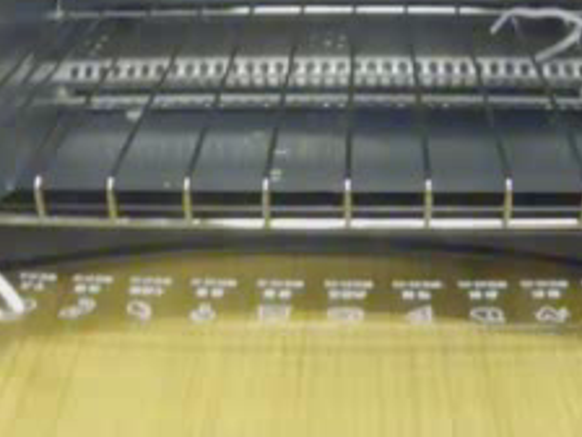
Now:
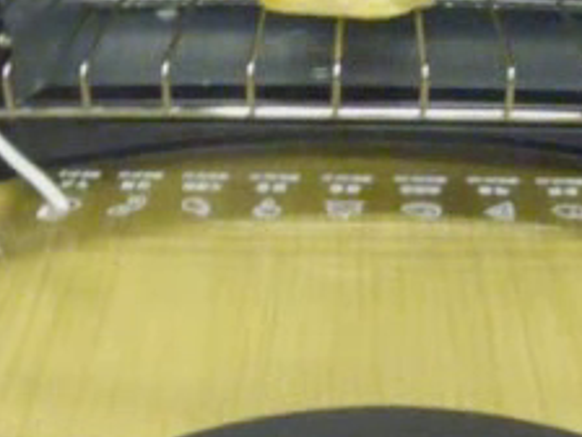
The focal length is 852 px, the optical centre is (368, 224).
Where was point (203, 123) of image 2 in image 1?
[145, 232]
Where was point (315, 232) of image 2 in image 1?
[260, 330]
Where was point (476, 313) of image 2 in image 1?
[407, 405]
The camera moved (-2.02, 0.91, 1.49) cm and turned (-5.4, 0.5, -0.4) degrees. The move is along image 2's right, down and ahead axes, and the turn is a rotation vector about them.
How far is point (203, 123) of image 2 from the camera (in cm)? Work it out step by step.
Same point in image 1: (145, 232)
Lens distortion: too large to triangulate
Depth ≈ 23.3 cm
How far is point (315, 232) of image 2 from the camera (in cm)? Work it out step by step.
Same point in image 1: (260, 330)
Lens distortion: too large to triangulate
Depth ≈ 24.7 cm
